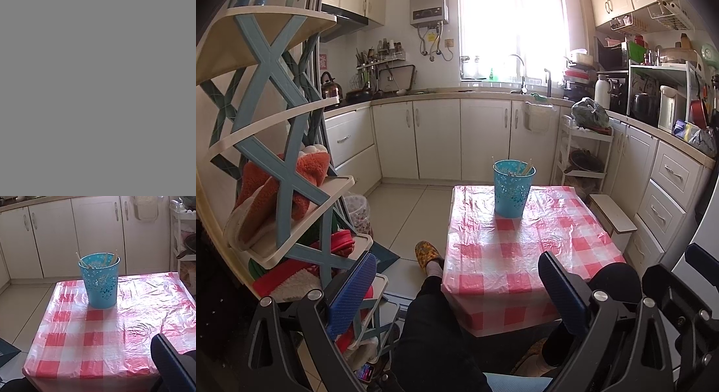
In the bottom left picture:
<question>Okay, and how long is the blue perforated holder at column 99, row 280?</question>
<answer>Roughly 20.0 centimetres</answer>
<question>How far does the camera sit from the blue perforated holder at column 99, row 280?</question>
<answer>Roughly 61.1 centimetres</answer>
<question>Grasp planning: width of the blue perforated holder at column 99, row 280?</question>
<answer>Roughly 11.4 centimetres</answer>
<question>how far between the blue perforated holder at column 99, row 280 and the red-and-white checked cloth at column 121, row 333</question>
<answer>Roughly 17.8 centimetres</answer>
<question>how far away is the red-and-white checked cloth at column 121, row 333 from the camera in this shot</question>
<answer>Roughly 54.0 centimetres</answer>
